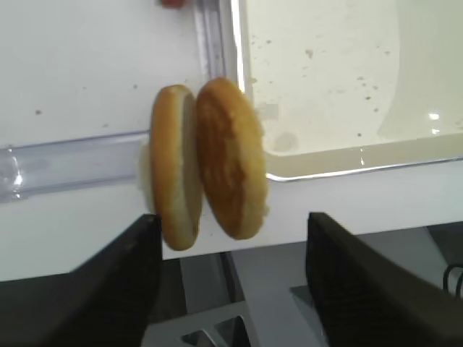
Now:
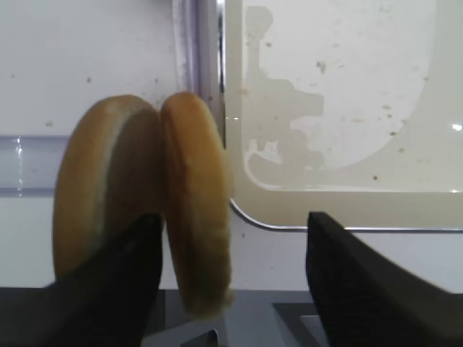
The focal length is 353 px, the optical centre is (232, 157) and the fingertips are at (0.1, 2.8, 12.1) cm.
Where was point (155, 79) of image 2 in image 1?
[185, 80]
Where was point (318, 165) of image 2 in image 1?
[314, 131]
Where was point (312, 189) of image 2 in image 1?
[311, 150]
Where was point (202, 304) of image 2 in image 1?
[248, 218]
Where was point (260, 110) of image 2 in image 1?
[267, 93]
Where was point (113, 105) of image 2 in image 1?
[174, 88]
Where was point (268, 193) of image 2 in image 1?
[279, 157]
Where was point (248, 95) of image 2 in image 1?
[256, 82]
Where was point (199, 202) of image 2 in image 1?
[244, 138]
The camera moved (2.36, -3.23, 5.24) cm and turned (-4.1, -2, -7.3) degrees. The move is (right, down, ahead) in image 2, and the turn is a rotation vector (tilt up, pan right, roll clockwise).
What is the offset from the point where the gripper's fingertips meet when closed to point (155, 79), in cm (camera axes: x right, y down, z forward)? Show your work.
In image 1: (185, 80)
Lens distortion: small
Without the rotation = (185, 80) rotated by (4.1, 2, 7.3) degrees = (209, 49)
Disparity in x = 209 - 155 = 54 px
Pixels from centre = 209 - 232 = -23 px
Depth = (focal length * move right - pixels from centre * move ahead) / disparity = (353 * 2.36 - (-23) * 5.24) / 54 = (833.08 - (-120.52)) / 54 = 953.6 / 54 = 17.7 cm
Right of the camera = (x - centre x) * depth / focal length = (155 - 232) * 17.7 / 353 = -3.9 cm
Down from the camera = (y - centre y) * depth / focal length = (79 - 157) * 17.7 / 353 = -3.9 cm
From the fingertips = (right, down, depth) - fingertips = (-3.9, -3.9, 17.7) - (0.1, 2.8, 12.1) = (-4.0, -6.7, 5.6) cm
Would closing now pinch that exact spot? no
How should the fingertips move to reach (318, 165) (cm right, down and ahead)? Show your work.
In image 1: (314, 131)
Lens distortion: small
Without the rotation = (314, 131) rotated by (4.1, 2, 7.3) degrees = (332, 117)
Disparity in y = 117 - 165 = -48 px
Pixels from centre = 117 - 157 = -40 px
Depth = (focal length * move down - pixels from centre * move ahead) / disparity = (353 * (-3.23) - (-40) * 5.24) / (-48) = (-1140.19 - (-209.6)) / (-48) = -930.59 / (-48) = 19.4 cm
Right of the camera = (x - centre x) * depth / focal length = (318 - 232) * 19.4 / 353 = 4.7 cm
Down from the camera = (y - centre y) * depth / focal length = (165 - 157) * 19.4 / 353 = 0.4 cm
From the fingertips = (right, down, depth) - fingertips = (4.7, 0.4, 19.4) - (0.1, 2.8, 12.1) = (4.6, -2.4, 7.3) cm
Would closing now pinch that exact spot? no
